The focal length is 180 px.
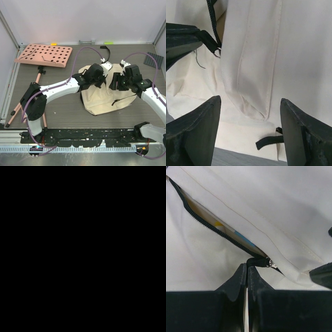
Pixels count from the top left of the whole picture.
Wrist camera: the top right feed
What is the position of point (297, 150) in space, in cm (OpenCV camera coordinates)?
(2.5, 3.5, 9.3)

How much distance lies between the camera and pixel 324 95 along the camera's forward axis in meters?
0.17

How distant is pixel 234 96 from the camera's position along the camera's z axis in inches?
7.15

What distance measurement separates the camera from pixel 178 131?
8.1cm

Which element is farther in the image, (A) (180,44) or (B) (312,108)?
(B) (312,108)

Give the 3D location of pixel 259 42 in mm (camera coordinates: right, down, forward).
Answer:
(11, -39, 174)

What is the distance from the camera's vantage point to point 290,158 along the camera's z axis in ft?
0.36

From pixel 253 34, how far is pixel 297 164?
0.391ft

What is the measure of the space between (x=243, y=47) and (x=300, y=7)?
0.06 metres

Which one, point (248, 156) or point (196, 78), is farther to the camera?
point (248, 156)

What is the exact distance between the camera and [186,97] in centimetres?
27.2

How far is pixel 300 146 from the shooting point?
0.09m

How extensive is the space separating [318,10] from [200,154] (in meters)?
0.15

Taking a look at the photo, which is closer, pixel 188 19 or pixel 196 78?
pixel 188 19

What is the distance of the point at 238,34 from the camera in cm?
16.8

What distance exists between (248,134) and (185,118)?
0.18 m

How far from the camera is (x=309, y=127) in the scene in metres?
0.09
